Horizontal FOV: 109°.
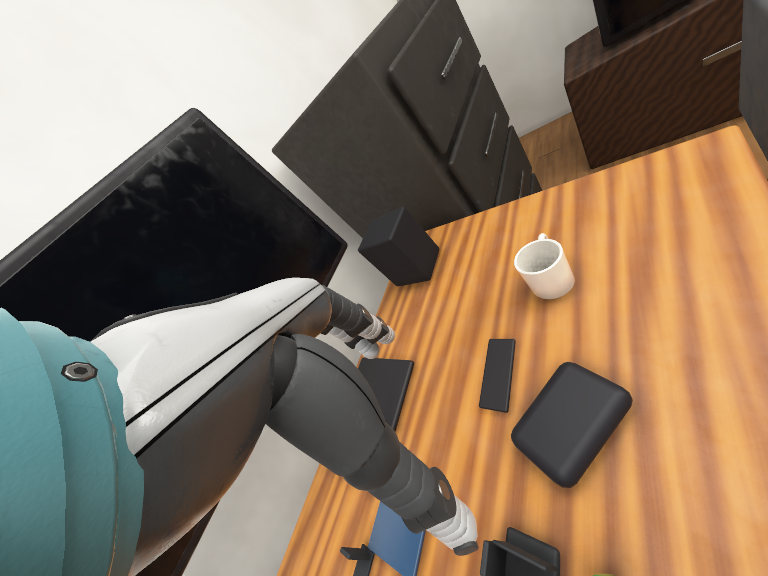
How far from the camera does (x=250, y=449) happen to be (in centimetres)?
6.6

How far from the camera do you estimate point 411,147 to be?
2.430ft

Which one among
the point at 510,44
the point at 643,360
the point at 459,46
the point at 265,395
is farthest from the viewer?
the point at 510,44

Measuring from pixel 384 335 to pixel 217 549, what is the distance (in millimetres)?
1004

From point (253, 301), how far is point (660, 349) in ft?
1.642

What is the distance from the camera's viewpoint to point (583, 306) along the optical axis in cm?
46.1

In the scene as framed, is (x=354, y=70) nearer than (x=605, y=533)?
No

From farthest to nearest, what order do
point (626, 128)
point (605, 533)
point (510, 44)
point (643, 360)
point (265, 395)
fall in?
point (510, 44) → point (626, 128) → point (643, 360) → point (605, 533) → point (265, 395)

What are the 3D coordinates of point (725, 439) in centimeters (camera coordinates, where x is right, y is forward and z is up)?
(36.1, 29.3, -16.0)

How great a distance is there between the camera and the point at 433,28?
2.662ft

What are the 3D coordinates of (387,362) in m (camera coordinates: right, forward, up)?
(0.008, 0.668, -0.180)

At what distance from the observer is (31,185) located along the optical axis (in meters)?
0.618

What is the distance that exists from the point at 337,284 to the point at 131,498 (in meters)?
1.134

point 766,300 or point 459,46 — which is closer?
point 766,300

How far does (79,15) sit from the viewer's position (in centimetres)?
71.1

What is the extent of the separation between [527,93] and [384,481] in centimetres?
258.3

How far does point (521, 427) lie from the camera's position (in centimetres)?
39.1

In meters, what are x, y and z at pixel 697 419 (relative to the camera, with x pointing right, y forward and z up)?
(0.354, 0.313, -0.148)

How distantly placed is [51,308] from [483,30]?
2.437 meters

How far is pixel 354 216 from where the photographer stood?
3.442ft

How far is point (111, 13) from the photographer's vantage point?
0.758 meters

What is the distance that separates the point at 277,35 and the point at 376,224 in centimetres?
100.8

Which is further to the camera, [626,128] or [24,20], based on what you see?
[626,128]
